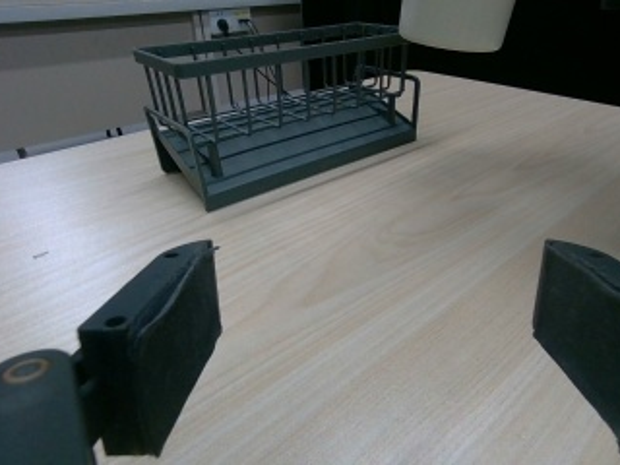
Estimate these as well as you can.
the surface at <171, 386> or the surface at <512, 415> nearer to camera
surface at <171, 386>
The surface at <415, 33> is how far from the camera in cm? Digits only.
29.1
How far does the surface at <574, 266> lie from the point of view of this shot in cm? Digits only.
8.0
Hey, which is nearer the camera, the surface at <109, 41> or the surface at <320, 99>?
surface at <320, 99>
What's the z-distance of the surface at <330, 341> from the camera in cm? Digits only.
20.2
